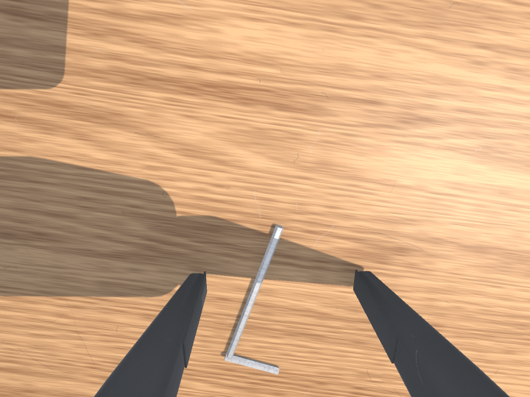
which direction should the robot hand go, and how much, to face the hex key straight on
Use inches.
left by 0.5 inches; down by 0.5 inches

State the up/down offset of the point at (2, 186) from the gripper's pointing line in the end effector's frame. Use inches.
up by 1.6 inches

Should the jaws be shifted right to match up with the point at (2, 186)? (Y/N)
N

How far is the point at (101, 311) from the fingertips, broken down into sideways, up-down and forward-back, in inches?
left by 3.2 inches; down by 0.7 inches; forward by 0.2 inches

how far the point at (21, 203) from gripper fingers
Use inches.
4.4 inches

